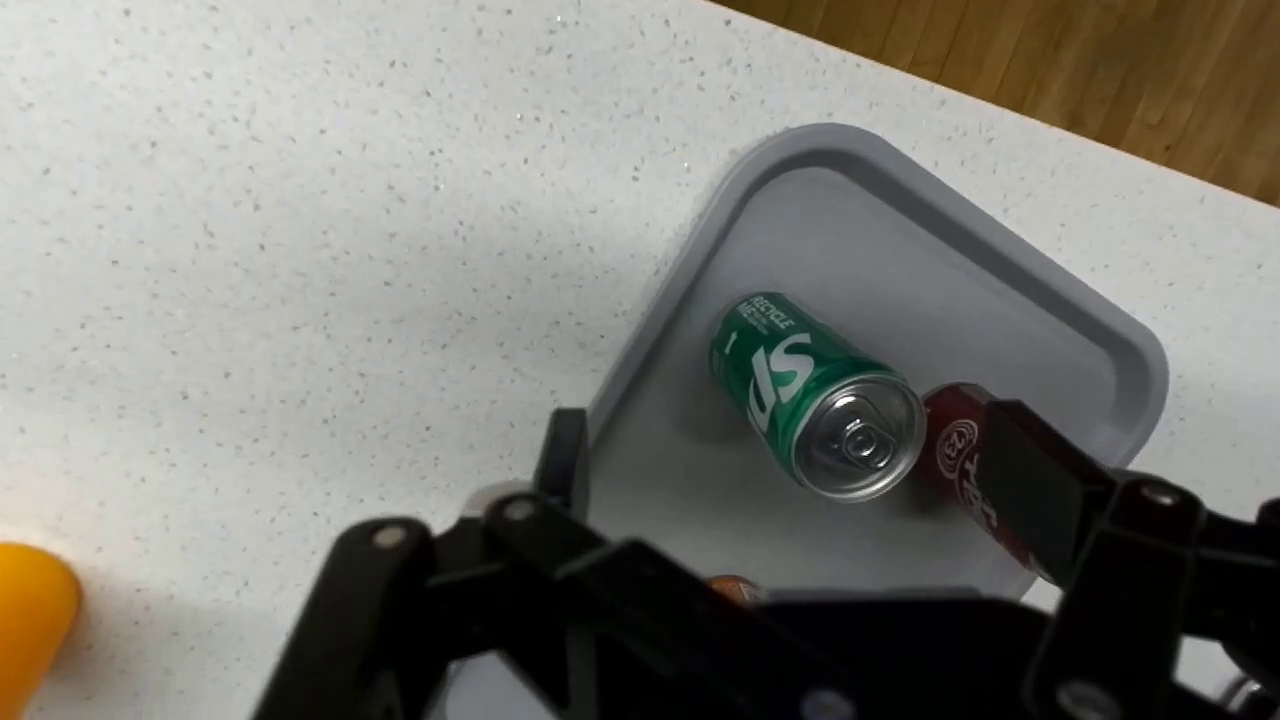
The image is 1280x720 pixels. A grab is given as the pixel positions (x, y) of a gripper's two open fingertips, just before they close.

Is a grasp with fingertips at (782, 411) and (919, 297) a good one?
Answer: No

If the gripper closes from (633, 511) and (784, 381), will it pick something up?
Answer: No

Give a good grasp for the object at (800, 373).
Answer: [[753, 472], [892, 339]]

